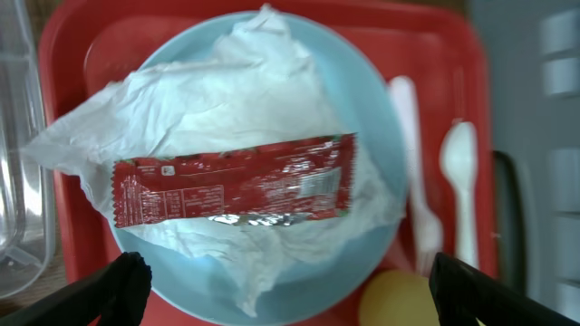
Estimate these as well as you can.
Operator: what is distance of the spot at pixel (x=293, y=124) to the camera
Reply in plain English.
Robot: It's about 17 centimetres away.
Operator: The spot at pixel (x=285, y=240) is less than 25 centimetres from camera, true? (Y/N)
Robot: Y.
Operator: Depth of the spot at pixel (x=250, y=233) from the viewer? Reply in plain English.
Robot: Close to 18 centimetres.
Operator: What is the distance between the camera and the spot at pixel (x=391, y=62)? Reply in plain English.
Robot: Roughly 22 centimetres from the viewpoint.
Operator: The spot at pixel (x=292, y=76) vs the spot at pixel (x=78, y=110): is the first one nearer the camera? (Y/N)
Robot: N.
Operator: Give me the depth of the spot at pixel (x=256, y=64). Reply in plain English.
Robot: About 16 centimetres.
Operator: Next, the distance between the spot at pixel (x=285, y=240) and the spot at pixel (x=292, y=76). Reply in plain English.
Robot: About 10 centimetres, straight-line.
